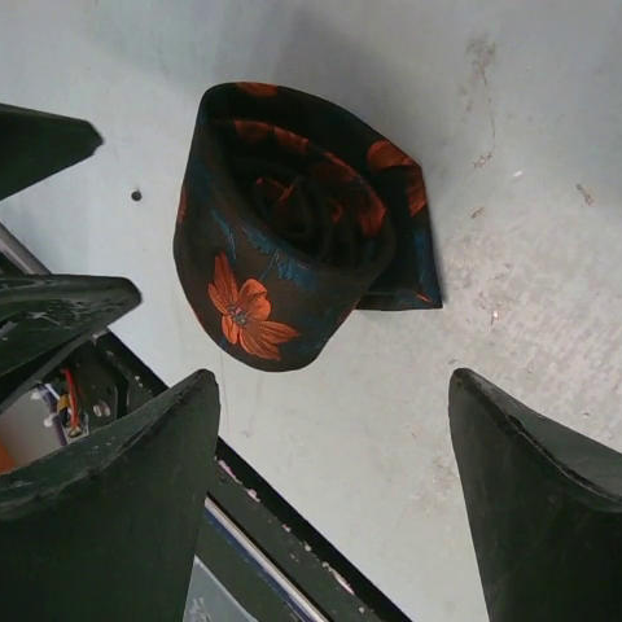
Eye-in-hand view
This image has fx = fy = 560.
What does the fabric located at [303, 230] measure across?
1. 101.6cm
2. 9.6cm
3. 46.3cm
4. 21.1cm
2. 9.6cm
